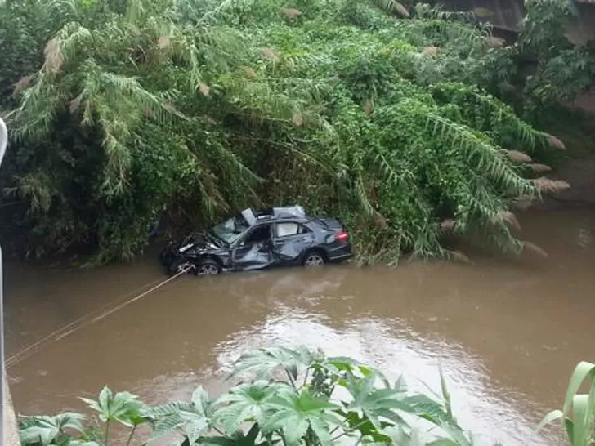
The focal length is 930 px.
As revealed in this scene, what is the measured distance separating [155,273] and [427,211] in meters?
4.03

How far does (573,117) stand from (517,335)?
24.4 ft

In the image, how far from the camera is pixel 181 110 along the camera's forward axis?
13.0m

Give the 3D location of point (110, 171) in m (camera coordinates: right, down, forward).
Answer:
(-2.37, -0.65, 11.74)

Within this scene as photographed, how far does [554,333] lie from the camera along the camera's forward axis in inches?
450

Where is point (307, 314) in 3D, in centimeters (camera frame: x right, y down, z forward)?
(13, 115, 1179)

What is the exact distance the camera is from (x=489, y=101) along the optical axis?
48.2ft

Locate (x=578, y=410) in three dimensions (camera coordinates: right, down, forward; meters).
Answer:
(0.72, 0.48, 2.43)

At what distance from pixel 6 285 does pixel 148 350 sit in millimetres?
2800

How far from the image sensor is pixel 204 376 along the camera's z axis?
1011 cm

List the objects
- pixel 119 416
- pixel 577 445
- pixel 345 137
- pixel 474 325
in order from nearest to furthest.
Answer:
pixel 577 445 < pixel 119 416 < pixel 474 325 < pixel 345 137

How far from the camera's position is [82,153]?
41.0 feet

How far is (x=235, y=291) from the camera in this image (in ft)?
40.8

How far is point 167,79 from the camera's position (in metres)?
12.9

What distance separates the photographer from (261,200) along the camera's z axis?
13.9 metres

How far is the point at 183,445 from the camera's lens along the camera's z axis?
9.53ft

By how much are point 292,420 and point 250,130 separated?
1135cm

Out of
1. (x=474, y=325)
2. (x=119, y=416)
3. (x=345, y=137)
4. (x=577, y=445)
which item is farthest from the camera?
(x=345, y=137)

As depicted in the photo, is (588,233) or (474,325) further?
(588,233)

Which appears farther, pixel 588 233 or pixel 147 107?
pixel 588 233

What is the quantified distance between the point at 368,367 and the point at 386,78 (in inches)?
482

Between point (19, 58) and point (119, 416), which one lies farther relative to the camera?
point (19, 58)

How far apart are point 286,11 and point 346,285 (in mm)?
6296
